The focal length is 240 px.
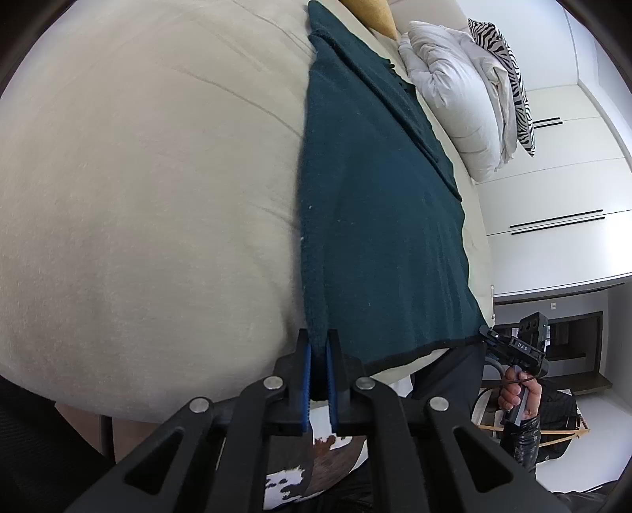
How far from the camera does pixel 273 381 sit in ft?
0.251

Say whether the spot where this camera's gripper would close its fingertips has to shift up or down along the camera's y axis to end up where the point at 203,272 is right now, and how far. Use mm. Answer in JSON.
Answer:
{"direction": "up", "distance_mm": 34}

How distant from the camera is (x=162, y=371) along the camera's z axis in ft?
0.238

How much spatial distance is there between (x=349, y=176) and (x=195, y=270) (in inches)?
5.40

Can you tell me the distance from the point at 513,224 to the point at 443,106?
1612mm

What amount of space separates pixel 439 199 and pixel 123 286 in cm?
44.5

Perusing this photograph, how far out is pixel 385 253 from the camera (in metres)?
0.200

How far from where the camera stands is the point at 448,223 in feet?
1.280

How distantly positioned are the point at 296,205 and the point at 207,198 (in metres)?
0.054

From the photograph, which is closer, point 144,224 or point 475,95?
point 144,224

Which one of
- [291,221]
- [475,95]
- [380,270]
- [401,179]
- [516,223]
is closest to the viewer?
[291,221]

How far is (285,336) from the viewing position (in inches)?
4.62

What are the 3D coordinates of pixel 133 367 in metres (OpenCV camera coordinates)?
(-0.068, 0.036, 0.064)

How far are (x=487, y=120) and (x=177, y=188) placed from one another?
96.4 cm

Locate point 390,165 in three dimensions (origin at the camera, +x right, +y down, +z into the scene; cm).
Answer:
(8.0, -11.6, 24.3)

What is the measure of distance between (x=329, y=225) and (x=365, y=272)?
0.150 feet

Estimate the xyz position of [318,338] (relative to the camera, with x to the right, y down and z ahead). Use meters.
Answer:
(0.001, 0.034, 0.119)

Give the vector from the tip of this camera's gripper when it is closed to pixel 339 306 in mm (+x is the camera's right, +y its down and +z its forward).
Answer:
(14, -12, 18)

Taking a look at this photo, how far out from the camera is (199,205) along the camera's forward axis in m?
0.092

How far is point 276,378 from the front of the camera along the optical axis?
0.078 meters

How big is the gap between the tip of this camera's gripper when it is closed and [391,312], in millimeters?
85

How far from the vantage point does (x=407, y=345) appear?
7.86 inches

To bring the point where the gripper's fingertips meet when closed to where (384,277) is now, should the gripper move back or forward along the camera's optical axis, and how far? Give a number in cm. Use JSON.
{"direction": "forward", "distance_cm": 6.1}

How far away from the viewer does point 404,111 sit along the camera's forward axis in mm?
323

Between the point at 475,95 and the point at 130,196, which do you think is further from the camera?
the point at 475,95

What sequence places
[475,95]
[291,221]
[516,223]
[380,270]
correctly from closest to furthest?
[291,221], [380,270], [475,95], [516,223]

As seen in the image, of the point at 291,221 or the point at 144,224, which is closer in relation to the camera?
the point at 144,224
